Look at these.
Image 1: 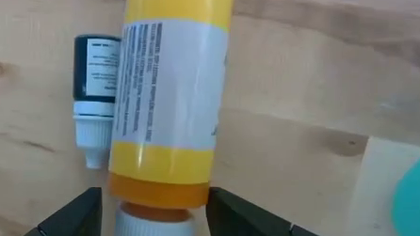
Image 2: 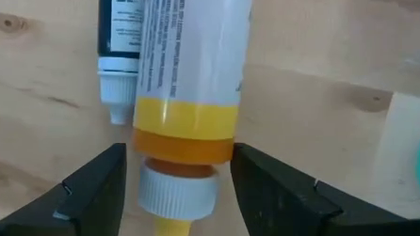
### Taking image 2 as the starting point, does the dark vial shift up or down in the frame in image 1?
down

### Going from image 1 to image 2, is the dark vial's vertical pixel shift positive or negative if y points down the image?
negative

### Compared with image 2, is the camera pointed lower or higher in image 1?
higher

